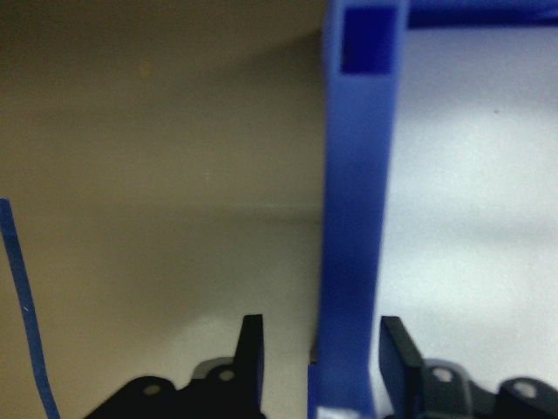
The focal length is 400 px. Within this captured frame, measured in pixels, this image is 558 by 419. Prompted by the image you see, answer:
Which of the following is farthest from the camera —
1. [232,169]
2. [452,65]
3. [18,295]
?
[18,295]

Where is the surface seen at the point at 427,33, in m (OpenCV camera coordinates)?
(0.064, -0.078, 0.177)

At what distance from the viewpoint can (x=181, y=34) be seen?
189mm

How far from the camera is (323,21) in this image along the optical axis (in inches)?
7.14

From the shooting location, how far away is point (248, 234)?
0.717 feet

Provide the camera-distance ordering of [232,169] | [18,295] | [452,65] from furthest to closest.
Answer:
[18,295]
[232,169]
[452,65]

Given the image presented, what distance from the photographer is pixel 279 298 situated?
8.86 inches

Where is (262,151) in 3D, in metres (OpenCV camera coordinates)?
(-0.010, -0.030, 0.206)

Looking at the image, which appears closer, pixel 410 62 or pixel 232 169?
pixel 410 62

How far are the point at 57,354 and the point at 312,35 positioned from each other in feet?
0.784

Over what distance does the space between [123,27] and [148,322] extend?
0.159m

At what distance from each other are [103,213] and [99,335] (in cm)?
7.9

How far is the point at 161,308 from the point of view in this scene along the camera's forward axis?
23.4cm

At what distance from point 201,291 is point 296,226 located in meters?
0.066

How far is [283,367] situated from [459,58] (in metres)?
0.187

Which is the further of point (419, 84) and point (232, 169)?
point (232, 169)

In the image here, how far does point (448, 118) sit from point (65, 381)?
0.894 ft

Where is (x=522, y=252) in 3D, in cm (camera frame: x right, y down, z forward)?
(12.1, 2.2, 20.3)

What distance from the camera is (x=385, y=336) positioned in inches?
5.37

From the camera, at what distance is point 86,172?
213 millimetres

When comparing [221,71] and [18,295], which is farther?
[18,295]

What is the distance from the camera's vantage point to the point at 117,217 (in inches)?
8.63

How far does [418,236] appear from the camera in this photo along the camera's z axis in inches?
8.11
